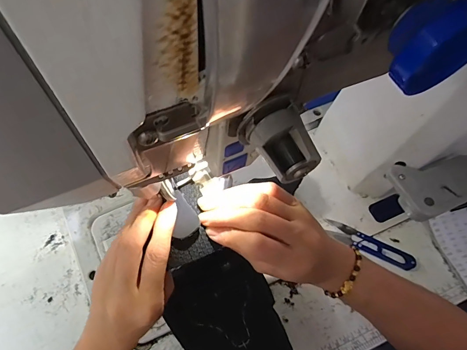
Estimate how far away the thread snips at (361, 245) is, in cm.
43.2
